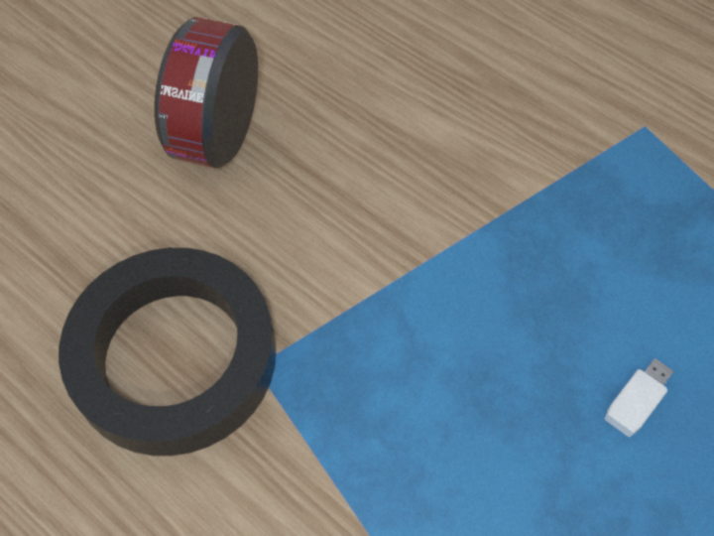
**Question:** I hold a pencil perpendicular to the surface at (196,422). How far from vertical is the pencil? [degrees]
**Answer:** About 0 degrees.

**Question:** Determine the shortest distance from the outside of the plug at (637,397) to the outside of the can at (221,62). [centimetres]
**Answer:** About 26.0 cm.

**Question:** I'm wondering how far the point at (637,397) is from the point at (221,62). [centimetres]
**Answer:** About 28.9 cm.

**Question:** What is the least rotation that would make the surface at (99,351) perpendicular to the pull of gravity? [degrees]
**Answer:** About 90 degrees.

